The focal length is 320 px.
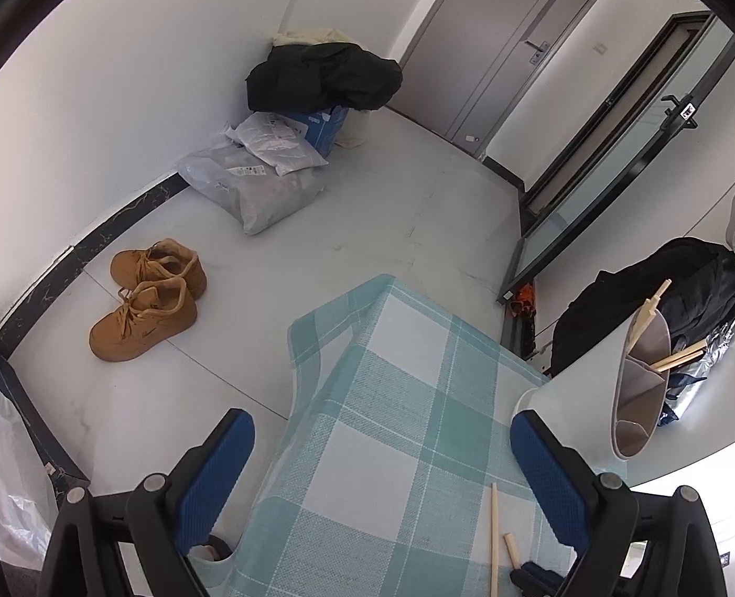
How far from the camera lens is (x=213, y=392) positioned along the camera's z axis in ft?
1.92

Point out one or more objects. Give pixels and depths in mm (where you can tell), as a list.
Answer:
- holder (581, 394): 212 mm
- black backpack (703, 282)

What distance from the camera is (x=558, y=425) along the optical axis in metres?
0.23

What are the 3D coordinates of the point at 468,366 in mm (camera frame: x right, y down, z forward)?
(103, 69, 314)

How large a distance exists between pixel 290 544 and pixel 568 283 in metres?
1.11

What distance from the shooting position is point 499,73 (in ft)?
5.50

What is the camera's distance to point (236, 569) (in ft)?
0.44

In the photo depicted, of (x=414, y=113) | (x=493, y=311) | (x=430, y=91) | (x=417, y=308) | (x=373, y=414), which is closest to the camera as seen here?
(x=373, y=414)

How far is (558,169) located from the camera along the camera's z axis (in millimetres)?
1698

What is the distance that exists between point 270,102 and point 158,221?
1.522ft

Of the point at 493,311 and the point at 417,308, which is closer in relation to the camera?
the point at 417,308

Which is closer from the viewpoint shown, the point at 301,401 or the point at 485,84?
the point at 301,401

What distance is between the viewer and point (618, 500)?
50mm

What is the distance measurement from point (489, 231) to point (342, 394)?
4.725ft

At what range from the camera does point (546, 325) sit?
964 mm

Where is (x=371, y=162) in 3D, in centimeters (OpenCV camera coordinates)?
(1.4, -63.6, 141.9)

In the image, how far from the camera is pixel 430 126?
2156 mm

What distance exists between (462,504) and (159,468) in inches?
21.47
